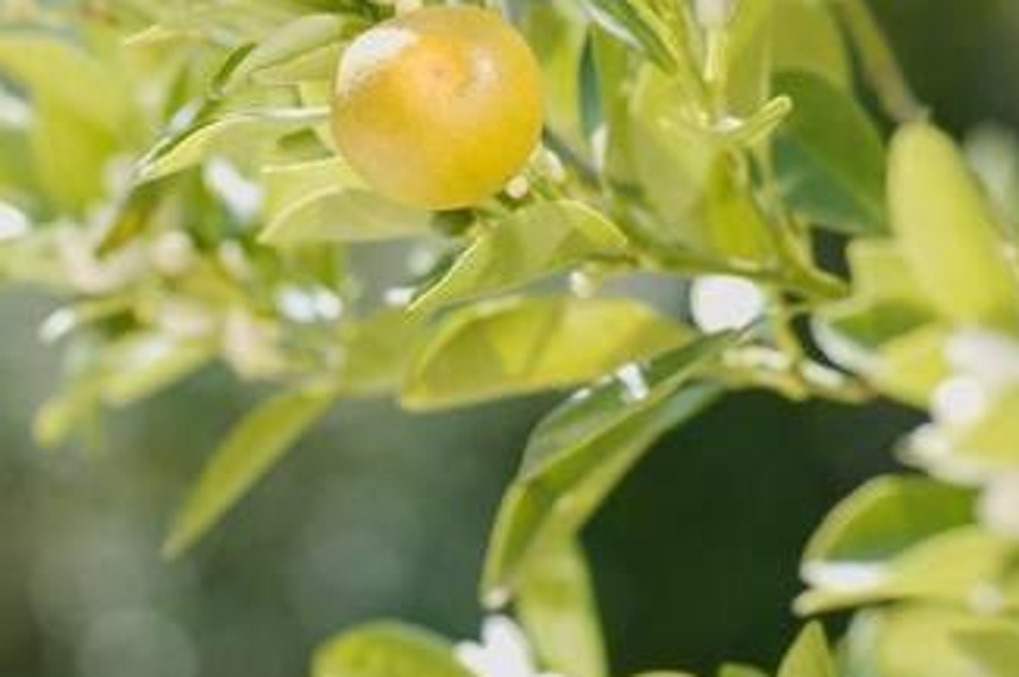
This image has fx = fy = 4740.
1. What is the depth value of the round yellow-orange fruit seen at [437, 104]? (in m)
Somewhere near 0.779 m.
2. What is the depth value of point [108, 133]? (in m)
Somewhere near 0.994 m.
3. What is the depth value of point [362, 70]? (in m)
Somewhere near 0.781 m.
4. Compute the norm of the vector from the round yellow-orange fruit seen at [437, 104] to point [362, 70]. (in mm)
My estimate is 14 mm.
